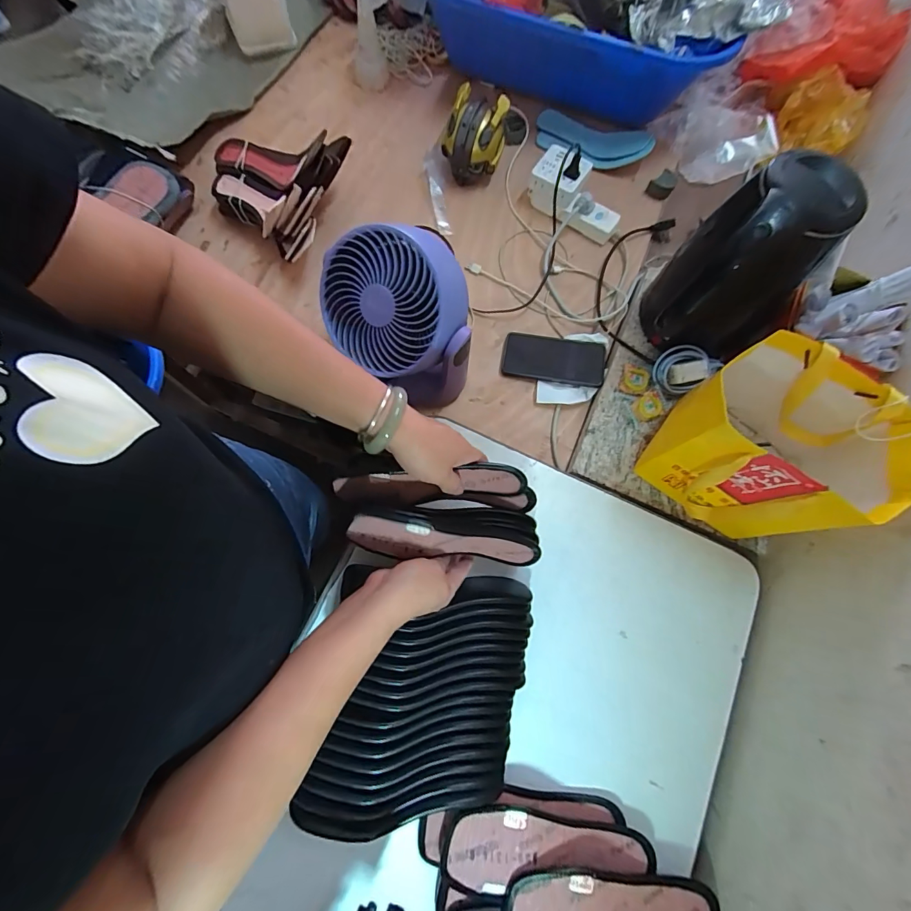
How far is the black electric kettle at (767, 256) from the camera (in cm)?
52.5
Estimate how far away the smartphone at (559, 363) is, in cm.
66.2
